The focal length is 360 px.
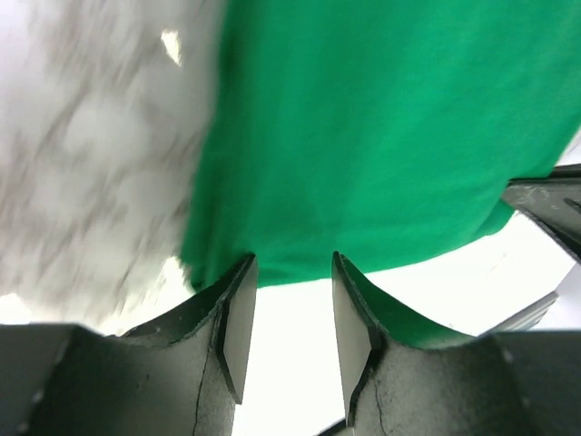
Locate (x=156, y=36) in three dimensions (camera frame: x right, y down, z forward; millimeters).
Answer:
(-37, -48, 93)

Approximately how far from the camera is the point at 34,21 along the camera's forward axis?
7.9cm

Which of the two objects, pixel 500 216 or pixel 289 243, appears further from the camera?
pixel 500 216

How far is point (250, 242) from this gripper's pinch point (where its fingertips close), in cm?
2.0

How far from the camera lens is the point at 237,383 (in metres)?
0.102

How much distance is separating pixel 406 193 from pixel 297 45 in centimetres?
9.5

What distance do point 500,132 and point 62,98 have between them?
19.1 centimetres

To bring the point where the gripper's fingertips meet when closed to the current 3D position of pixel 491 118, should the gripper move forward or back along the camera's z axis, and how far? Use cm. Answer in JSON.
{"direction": "forward", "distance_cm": 2.5}

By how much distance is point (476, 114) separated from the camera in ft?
0.546

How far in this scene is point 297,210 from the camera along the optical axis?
0.486 feet

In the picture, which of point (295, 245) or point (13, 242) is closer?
point (13, 242)

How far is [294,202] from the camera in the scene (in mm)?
145

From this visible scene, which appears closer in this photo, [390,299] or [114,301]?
[390,299]

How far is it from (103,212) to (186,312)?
0.159 ft

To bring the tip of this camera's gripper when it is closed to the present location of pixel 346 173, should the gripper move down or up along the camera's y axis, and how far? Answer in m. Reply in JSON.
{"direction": "up", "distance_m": 0.038}

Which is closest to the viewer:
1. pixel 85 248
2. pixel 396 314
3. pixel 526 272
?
pixel 396 314

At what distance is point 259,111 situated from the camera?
4.61 inches

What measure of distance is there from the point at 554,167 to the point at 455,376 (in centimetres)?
24.1

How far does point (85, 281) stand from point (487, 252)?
315 millimetres

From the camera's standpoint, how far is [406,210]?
0.609ft

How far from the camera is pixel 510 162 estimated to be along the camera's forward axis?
0.203m

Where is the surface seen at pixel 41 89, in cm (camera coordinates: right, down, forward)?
(-6.2, -3.2, 8.6)

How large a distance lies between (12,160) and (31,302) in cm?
5.1

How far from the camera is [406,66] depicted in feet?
0.433

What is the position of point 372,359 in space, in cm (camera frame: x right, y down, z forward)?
(1.5, 2.7, 7.0)

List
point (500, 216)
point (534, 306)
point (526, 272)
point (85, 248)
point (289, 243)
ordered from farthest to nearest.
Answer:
point (534, 306) > point (526, 272) > point (500, 216) > point (289, 243) > point (85, 248)

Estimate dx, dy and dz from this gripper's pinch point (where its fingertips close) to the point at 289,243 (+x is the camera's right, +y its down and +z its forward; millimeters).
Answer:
(-1, -8, 7)
